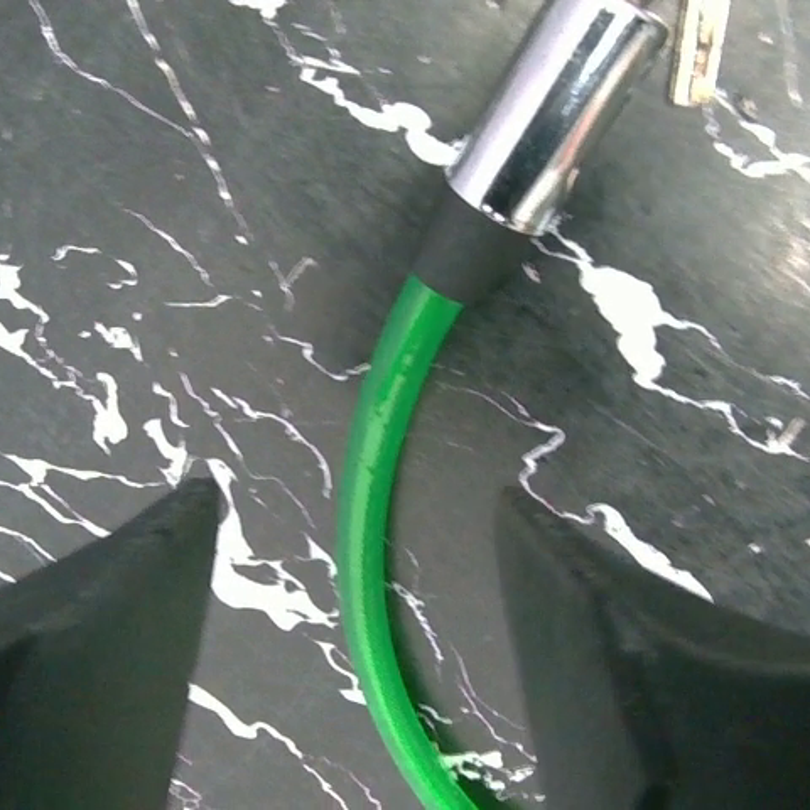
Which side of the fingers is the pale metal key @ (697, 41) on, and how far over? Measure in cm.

Something like 6.2 centimetres right.

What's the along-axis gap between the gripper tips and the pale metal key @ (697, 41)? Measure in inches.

The pale metal key @ (697, 41) is 2.0 inches ahead.

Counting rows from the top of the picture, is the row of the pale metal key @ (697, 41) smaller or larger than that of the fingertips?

The row number is smaller for the pale metal key @ (697, 41).

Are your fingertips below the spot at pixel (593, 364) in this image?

Yes.

